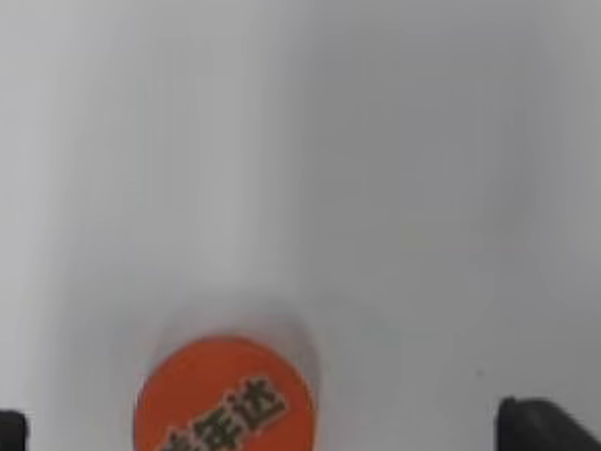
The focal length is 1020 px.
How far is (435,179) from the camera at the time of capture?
0.166m

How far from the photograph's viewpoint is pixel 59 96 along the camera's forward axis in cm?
16.8

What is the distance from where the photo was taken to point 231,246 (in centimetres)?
16.6

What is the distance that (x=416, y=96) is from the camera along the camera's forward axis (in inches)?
6.59

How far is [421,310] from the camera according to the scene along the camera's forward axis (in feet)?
0.541

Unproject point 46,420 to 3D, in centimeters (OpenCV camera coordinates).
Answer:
(-4.1, 3.2, 16.4)

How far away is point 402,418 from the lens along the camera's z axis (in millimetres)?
164

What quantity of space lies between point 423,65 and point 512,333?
0.046m

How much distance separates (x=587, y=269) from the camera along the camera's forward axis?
16.5 cm

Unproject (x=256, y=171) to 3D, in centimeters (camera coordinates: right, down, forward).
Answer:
(-0.7, -0.9, 16.7)

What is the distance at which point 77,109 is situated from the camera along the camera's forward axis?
0.168 metres

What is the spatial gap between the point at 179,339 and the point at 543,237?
6.1cm

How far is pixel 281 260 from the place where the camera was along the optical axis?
0.166m

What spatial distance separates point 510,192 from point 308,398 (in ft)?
0.153

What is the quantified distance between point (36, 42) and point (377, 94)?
5.7cm

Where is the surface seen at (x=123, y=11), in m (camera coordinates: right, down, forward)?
(-0.029, -0.035, 0.169)

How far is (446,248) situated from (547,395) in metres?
0.029
